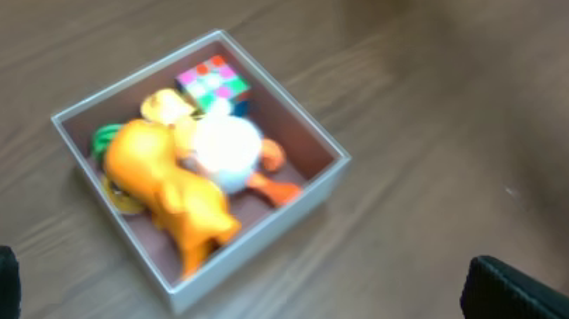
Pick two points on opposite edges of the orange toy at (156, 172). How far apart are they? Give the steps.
Real size ~ 13.2 cm
Opposite edges: (122, 126), (212, 247)
Size in the image = sqrt((212 - 122)**2 + (247 - 126)**2) = 151 px
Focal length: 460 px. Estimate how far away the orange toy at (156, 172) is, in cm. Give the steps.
Depth = focal length * real size / size in the image = 460 * 13.2 / 151 = 40.2 cm
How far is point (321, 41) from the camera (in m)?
0.61
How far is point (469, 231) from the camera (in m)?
0.47
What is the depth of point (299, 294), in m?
0.42
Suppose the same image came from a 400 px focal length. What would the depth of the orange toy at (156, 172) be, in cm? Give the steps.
Depth = focal length * real size / size in the image = 400 * 13.2 / 151 = 35.0 cm
